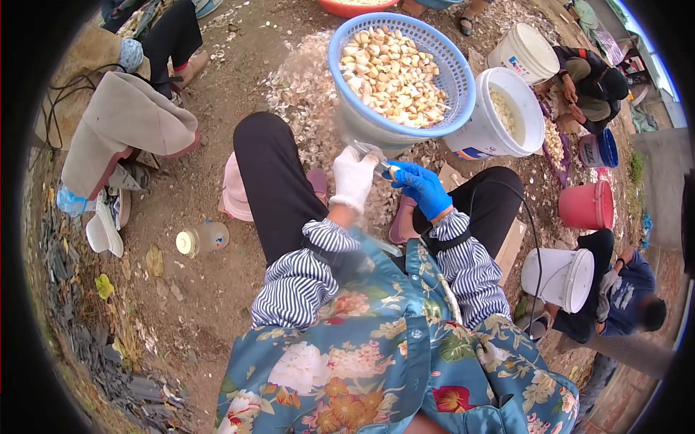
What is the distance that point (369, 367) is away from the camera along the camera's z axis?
0.612 feet

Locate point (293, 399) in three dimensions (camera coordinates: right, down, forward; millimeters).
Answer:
(-59, 156, 146)

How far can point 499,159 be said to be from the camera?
907 mm

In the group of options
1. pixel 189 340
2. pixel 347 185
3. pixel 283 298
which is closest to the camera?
pixel 283 298

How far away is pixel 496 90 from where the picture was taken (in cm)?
63.1

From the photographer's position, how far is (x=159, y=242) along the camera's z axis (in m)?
0.670

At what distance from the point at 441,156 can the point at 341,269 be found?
2.198ft

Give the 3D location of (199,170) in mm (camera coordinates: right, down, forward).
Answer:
(-640, -214, 706)

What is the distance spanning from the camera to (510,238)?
0.919 metres

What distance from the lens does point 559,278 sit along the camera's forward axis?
27.42 inches

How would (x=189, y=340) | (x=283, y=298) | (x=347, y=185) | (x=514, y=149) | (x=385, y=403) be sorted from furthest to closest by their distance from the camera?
(x=189, y=340) → (x=514, y=149) → (x=347, y=185) → (x=283, y=298) → (x=385, y=403)

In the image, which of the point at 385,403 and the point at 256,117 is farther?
the point at 256,117

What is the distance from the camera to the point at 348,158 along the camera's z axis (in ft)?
1.217

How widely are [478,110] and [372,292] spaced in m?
0.592

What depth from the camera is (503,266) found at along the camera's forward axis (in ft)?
2.960

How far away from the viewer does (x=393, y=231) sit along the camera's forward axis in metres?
0.780

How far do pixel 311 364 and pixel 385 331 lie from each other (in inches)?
3.74

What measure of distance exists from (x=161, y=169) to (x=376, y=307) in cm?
87.0

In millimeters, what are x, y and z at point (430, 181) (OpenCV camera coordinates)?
(129, -77, 387)

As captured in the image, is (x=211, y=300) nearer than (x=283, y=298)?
No

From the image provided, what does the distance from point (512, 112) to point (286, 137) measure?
827mm

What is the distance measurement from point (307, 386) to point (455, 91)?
25.70 inches
